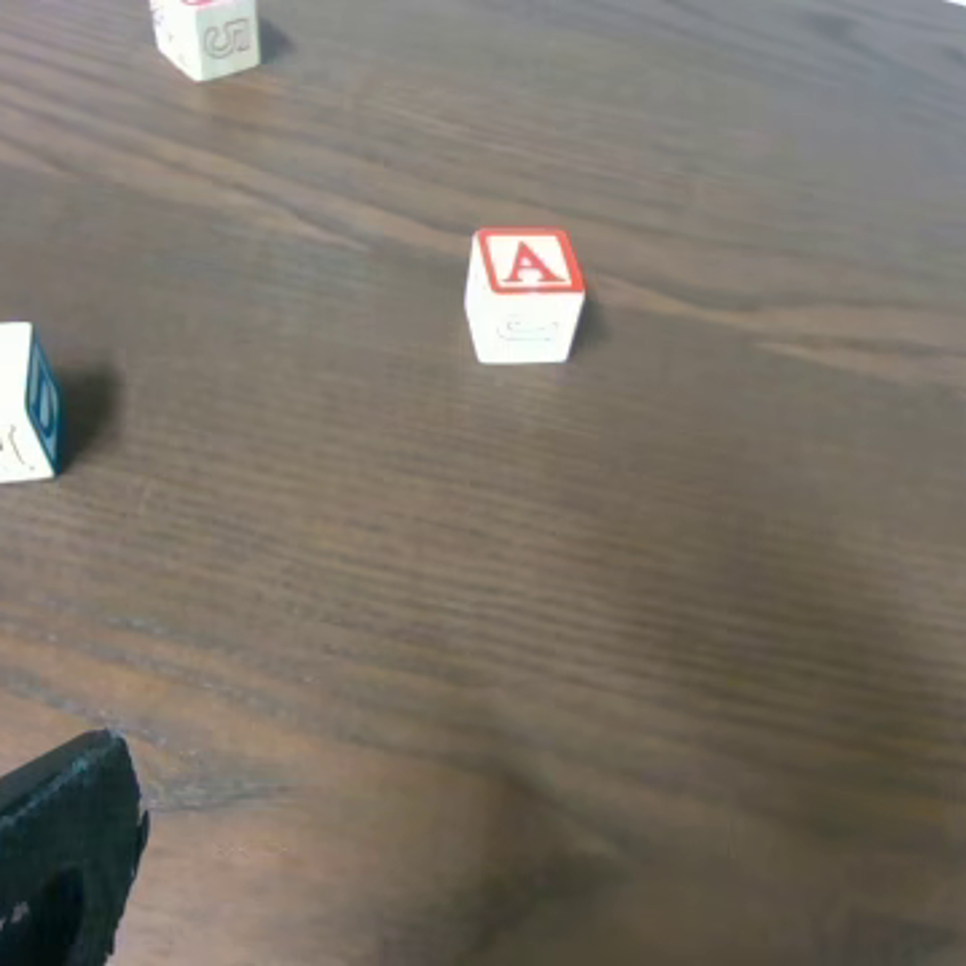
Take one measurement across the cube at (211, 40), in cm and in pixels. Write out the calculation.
Real span ≈ 3.9 cm
Edge pixels: (156, 40), (258, 40)
Span in pixels = 258 - 156 = 102 px
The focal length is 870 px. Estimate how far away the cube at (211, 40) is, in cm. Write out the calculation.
Distance from the camera = focal length × real span / span in pixels = 870 × 3.9 / 102 = 33.3 cm
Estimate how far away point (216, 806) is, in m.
0.188
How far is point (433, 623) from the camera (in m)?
0.222
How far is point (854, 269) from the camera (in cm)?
34.2
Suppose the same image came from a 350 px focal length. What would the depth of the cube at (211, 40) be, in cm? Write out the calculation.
Distance from the camera = focal length × real span / span in pixels = 350 × 3.9 / 102 = 13.4 cm
